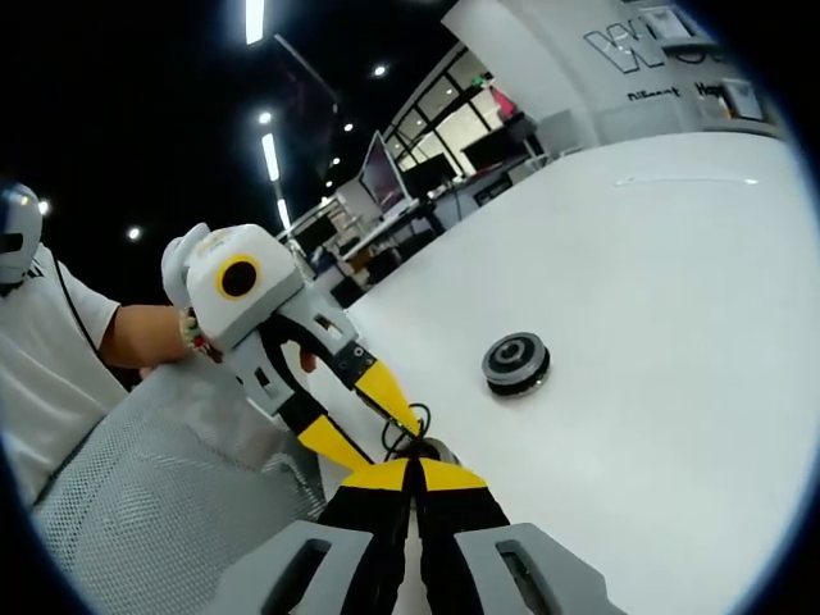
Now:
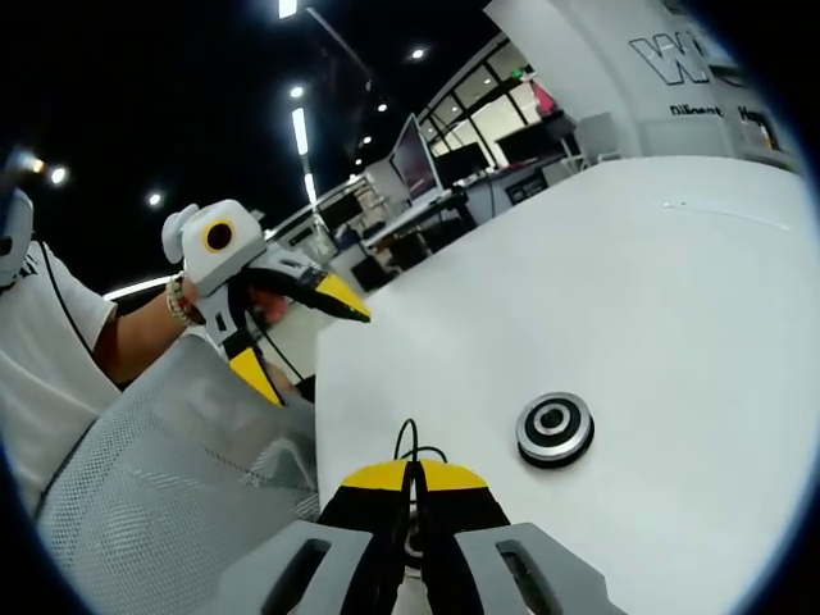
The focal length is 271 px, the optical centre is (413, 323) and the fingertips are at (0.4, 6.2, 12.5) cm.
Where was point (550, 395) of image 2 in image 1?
[509, 336]
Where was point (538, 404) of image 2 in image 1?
[499, 344]
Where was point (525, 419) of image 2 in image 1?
[489, 357]
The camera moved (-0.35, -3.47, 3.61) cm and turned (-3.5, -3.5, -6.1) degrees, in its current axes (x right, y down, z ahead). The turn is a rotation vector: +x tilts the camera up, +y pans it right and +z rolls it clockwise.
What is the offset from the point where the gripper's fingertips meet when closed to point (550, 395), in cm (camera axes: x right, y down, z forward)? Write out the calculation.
Same point in image 1: (509, 336)
Lens distortion: too large to triangulate
Depth by eye: about 13.7 cm
Right of the camera: about 7.8 cm
Down from the camera: about 4.1 cm
From the fingertips = (right, down, depth) - fingertips = (7.8, 4.1, 13.7) - (0.4, 6.2, 12.5) = (7.4, -2.1, 1.2) cm
Would the fingertips close on that exact spot? no
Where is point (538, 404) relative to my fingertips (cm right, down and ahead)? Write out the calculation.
Same point in image 1: (499, 344)
Lens distortion: too large to triangulate
Depth by eye: about 13.6 cm
Right of the camera: about 7.0 cm
Down from the camera: about 4.5 cm
From the fingertips = (right, down, depth) - fingertips = (7.0, 4.5, 13.6) - (0.4, 6.2, 12.5) = (6.6, -1.7, 1.1) cm
Would the fingertips close on that exact spot? no
